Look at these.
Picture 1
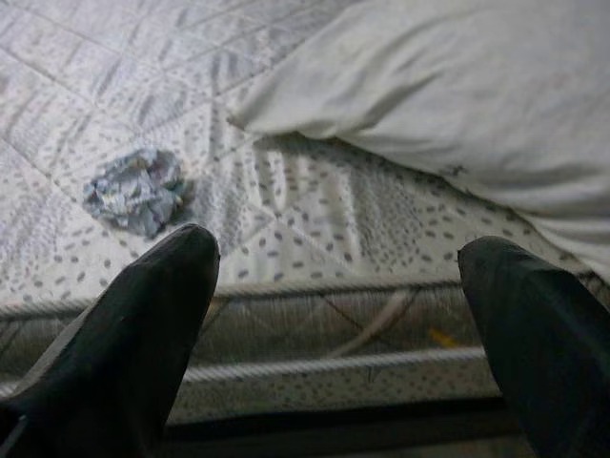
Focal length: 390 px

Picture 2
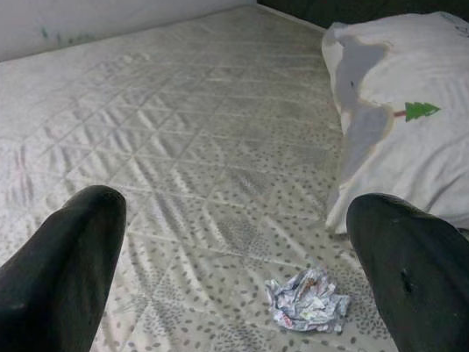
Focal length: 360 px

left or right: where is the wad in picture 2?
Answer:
right
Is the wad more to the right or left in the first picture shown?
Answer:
left
